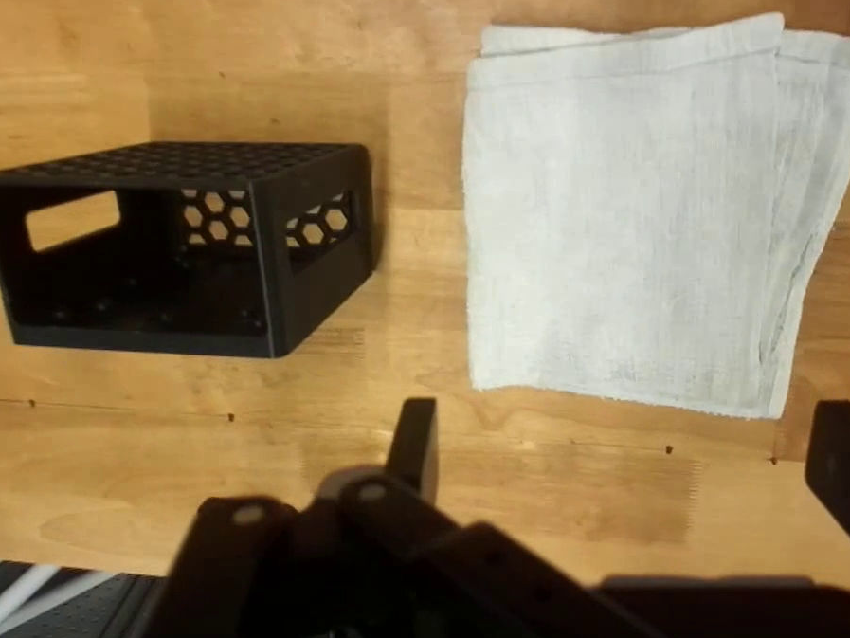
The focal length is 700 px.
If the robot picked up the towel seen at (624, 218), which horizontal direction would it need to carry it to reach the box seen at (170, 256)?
left
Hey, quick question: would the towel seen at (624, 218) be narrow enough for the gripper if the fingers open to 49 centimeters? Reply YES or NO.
YES
